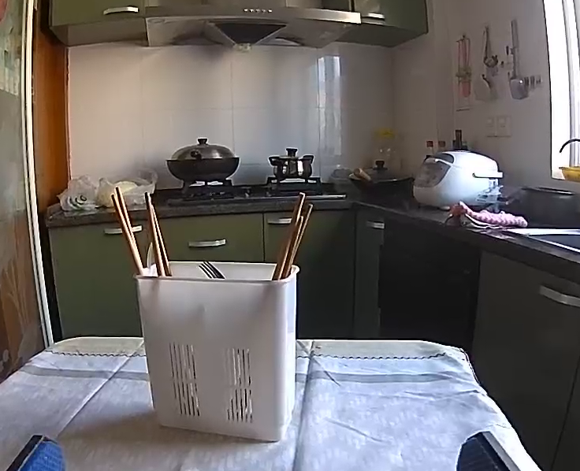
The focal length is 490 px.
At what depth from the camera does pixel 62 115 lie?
7.091 feet

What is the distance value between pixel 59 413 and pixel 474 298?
1084mm

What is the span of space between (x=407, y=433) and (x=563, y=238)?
105.5 cm

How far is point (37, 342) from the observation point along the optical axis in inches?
62.18

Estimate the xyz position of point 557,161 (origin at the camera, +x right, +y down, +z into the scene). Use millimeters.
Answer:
(996, -309, 1610)

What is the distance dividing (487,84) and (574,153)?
0.524 meters

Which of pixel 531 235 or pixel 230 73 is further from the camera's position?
pixel 230 73

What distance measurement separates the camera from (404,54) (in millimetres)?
2488

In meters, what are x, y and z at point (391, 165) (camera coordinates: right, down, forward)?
(0.506, -0.357, 2.394)

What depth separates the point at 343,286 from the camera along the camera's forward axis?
2107mm

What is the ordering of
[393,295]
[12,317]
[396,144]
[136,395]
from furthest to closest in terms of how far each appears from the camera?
[396,144] > [393,295] > [12,317] > [136,395]

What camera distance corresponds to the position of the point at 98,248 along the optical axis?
5.989 feet

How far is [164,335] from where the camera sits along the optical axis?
0.427 m

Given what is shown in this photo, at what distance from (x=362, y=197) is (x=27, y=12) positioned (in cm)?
157.8

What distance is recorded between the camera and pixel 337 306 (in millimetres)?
2120

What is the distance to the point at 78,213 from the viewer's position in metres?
1.827

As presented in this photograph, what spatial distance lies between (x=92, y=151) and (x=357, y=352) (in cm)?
204.2

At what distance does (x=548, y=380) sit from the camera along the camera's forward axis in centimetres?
94.0

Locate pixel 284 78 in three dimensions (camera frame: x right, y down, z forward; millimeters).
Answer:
(-18, -830, 2470)

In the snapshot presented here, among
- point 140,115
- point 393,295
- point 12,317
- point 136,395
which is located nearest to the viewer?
point 136,395

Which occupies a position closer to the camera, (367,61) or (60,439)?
(60,439)

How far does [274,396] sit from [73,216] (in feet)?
5.288
